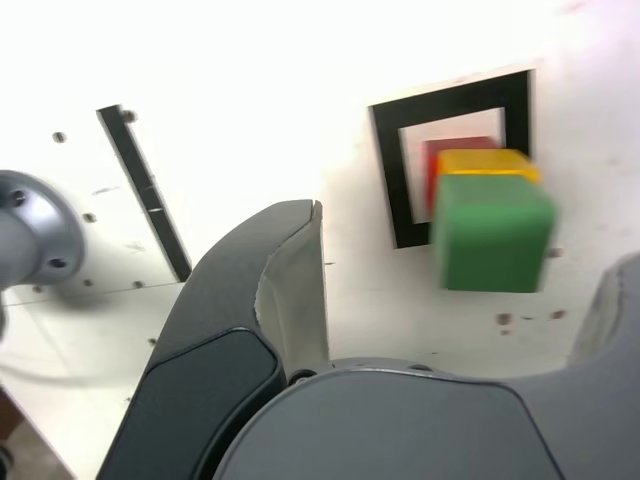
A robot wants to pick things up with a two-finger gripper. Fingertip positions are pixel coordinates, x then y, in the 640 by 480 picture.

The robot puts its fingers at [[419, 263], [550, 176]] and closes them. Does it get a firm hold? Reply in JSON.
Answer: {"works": true}

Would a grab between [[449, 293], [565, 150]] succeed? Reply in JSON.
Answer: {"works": true}

